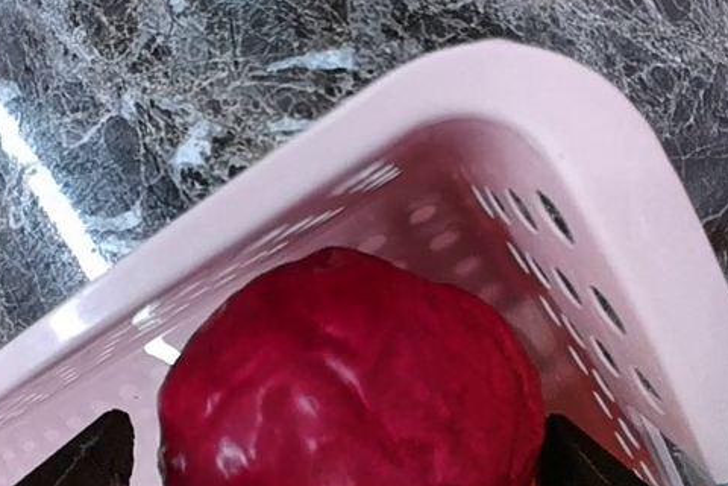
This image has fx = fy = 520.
If we cropped this photo down to only its right half, would the part of the basket near <605, 258> still be in it?
Answer:
yes
To move the basket near <605, 258> closer to the middle of the picture, which way would it have to go, right or left?
Answer:
left
